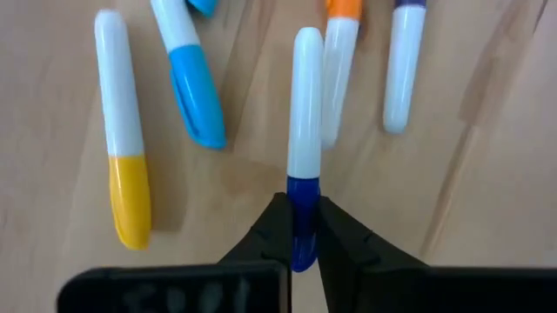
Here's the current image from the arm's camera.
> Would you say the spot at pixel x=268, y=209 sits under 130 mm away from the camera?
Yes
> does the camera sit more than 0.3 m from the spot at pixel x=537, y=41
No
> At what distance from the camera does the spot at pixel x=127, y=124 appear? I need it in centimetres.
10.1 cm
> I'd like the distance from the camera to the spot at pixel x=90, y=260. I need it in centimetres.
11.6 cm
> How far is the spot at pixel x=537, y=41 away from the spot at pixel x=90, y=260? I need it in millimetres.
226 mm
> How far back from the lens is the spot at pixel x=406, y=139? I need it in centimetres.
13.1 cm
